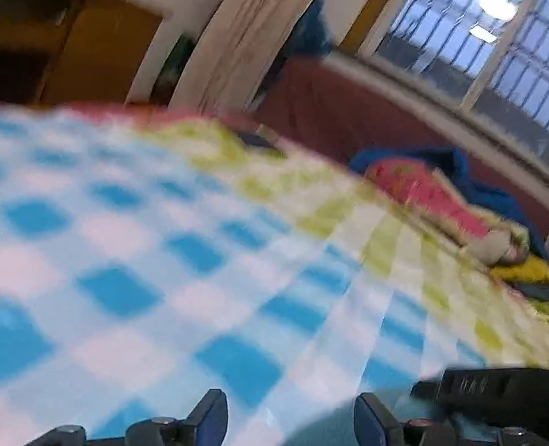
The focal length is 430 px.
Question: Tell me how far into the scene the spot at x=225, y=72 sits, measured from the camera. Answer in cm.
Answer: about 210.2 cm

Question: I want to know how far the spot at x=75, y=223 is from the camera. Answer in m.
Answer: about 0.353 m

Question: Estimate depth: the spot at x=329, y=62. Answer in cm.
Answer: about 224.8 cm

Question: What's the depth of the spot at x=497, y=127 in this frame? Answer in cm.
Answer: about 217.2 cm

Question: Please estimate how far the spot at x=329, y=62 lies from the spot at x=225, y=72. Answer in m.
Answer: about 0.570 m

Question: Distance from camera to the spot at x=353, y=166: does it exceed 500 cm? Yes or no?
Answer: no

